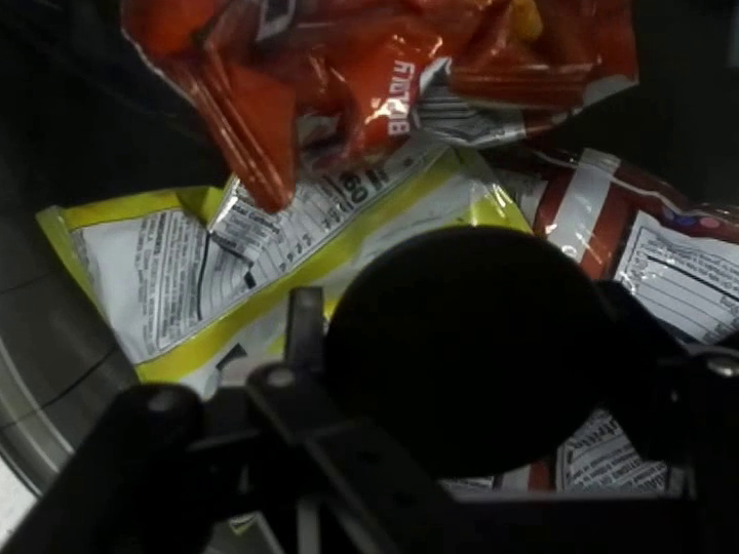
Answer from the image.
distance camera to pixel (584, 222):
0.234 meters
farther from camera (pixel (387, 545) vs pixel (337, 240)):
pixel (337, 240)
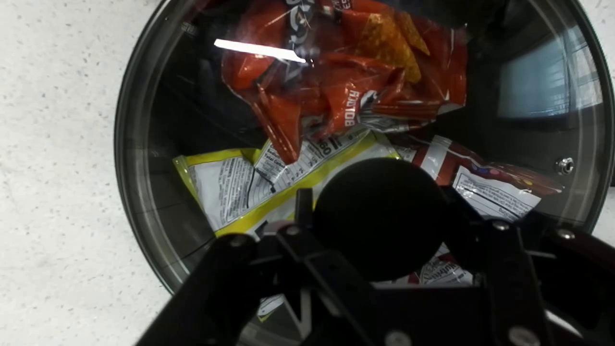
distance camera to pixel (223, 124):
0.248 meters
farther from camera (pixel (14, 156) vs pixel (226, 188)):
pixel (14, 156)
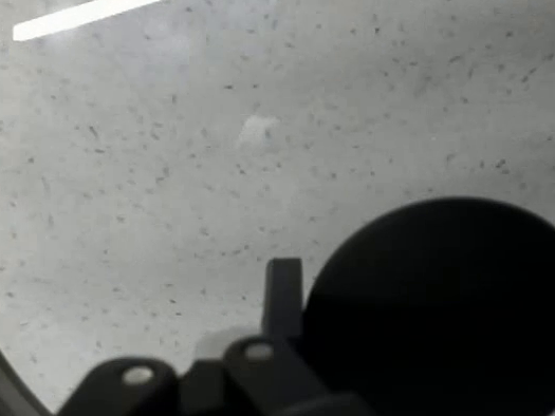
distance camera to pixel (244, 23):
0.280 meters
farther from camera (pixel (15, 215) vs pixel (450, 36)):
pixel (15, 215)
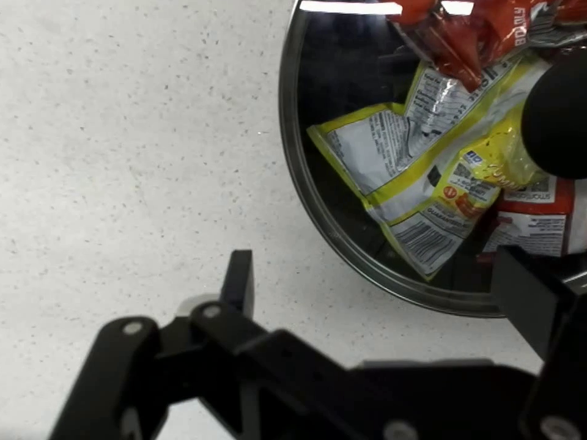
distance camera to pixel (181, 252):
0.349 meters
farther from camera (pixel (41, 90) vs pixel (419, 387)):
pixel (41, 90)
